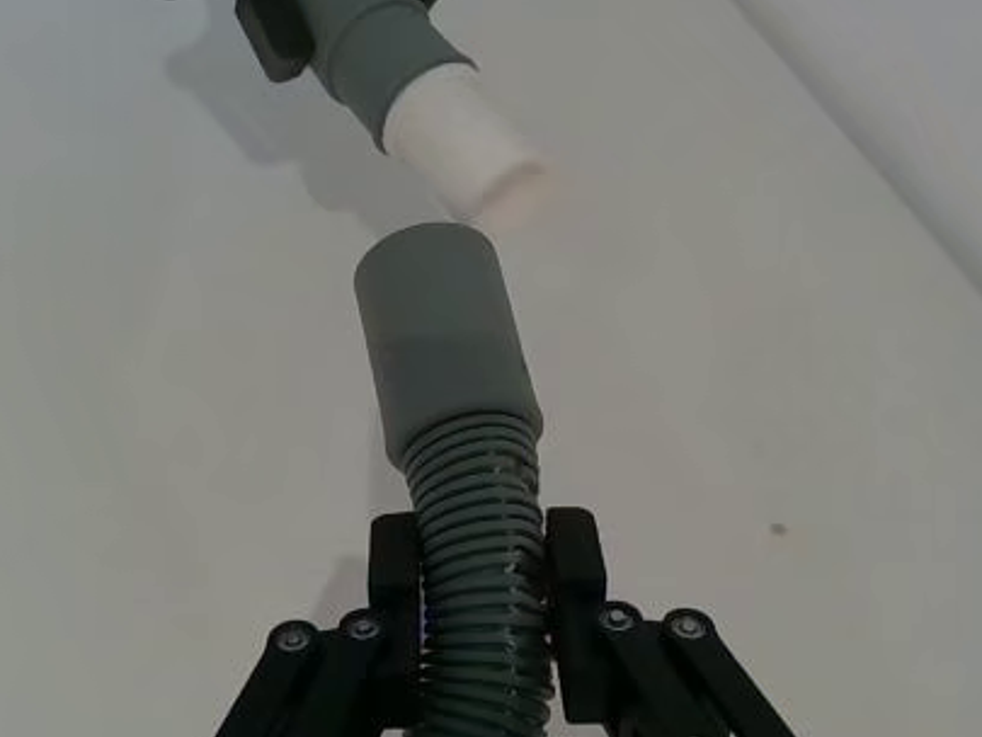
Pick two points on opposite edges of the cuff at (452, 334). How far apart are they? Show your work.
Physical size ≈ 2.7 cm
Edges: (369, 357), (512, 318)
Apparent size = sqrt((512 - 369)^2 + (357 - 318)^2) = 148 px
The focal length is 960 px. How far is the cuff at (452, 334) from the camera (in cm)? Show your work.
Depth = focal length * physical size / apparent size = 960 * 2.7 / 148 = 17.5 cm
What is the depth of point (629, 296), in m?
0.315
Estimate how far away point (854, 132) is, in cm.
38.1
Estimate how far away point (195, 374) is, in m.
0.275
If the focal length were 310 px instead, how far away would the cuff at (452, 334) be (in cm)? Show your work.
Depth = focal length * physical size / apparent size = 310 * 2.7 / 148 = 5.7 cm
